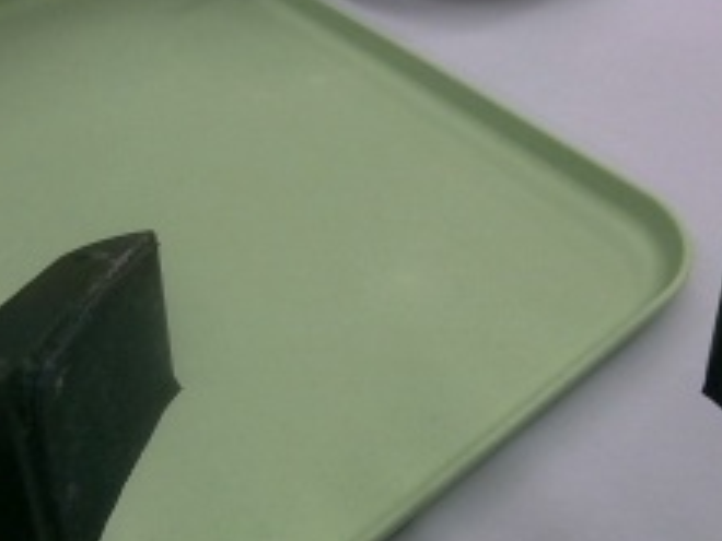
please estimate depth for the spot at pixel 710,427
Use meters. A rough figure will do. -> It's roughly 0.19m from the lens.
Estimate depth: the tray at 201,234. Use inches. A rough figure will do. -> Its depth is about 10in.
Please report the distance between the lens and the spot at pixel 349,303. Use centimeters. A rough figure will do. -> Maybe 24cm.
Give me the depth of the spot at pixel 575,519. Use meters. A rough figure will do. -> The spot at pixel 575,519 sits about 0.18m away.
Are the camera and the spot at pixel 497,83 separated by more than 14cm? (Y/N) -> Y.
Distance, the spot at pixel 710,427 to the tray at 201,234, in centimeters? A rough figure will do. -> 18cm
